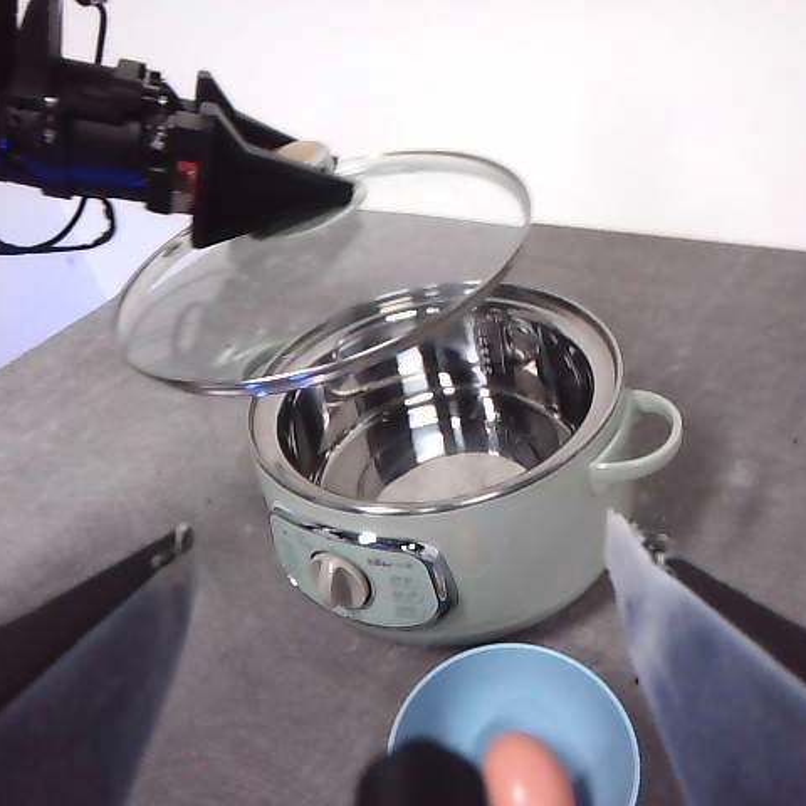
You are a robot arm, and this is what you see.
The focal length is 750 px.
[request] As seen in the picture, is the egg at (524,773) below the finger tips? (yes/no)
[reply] Yes.
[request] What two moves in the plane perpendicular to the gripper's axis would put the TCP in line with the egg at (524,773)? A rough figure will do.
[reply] To line the gripper up with the egg at (524,773) in its own frame, it should move 6 cm right and 23 cm down.
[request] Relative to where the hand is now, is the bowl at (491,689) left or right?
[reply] With respect to the fingers, the bowl at (491,689) is located on the right.
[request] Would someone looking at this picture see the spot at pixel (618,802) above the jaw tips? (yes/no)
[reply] No.
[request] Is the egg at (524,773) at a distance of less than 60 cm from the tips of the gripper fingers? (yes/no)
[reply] yes
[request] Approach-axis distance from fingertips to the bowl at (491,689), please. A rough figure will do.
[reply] Counting only the direction the gripper points, the bowl at (491,689) is ahead of the jaw tips by 21 cm.
